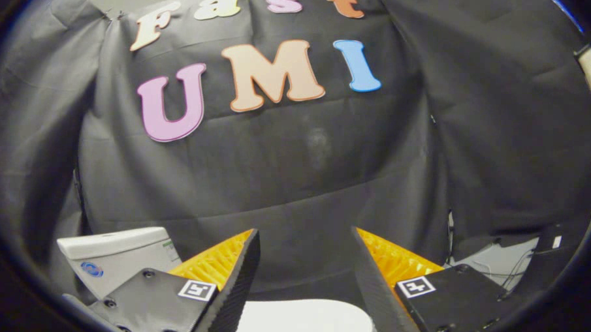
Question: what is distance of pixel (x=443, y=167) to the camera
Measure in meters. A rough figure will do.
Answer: 0.79 meters

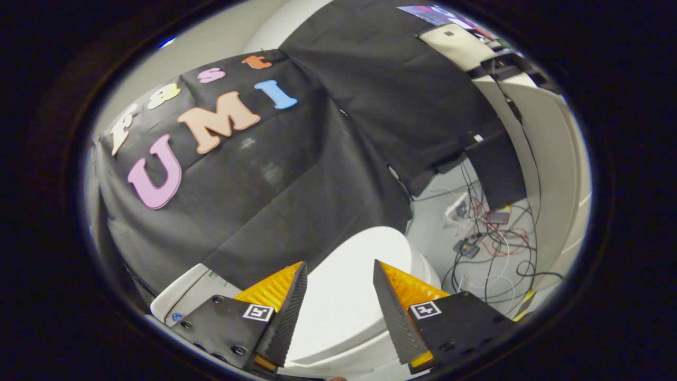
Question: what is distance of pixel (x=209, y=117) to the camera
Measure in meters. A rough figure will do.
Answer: 0.51 meters

